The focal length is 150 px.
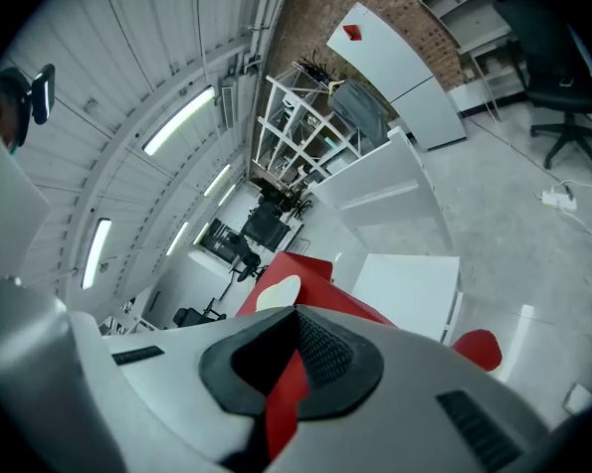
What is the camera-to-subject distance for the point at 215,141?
108.83 inches

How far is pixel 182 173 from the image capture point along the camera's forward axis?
263.4 centimetres

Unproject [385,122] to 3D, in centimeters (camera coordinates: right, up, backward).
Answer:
(105.6, 135.0, -135.9)

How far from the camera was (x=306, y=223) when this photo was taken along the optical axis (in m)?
3.057

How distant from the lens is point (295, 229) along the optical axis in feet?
9.582

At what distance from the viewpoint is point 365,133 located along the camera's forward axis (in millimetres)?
1544

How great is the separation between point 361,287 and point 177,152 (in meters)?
3.483

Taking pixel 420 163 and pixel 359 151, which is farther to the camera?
pixel 359 151

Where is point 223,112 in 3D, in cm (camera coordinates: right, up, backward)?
(-148.9, 251.1, -236.7)

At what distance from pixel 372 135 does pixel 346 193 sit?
68.19 inches

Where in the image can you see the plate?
[276, 292]

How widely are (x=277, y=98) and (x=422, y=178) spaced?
2.560 metres

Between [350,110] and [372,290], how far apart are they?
191.5 cm

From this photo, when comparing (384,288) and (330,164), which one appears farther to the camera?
(330,164)

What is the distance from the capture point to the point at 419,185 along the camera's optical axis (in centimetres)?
26.0

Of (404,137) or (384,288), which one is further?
(384,288)

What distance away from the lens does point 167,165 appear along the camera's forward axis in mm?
2169

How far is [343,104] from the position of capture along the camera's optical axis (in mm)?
1364
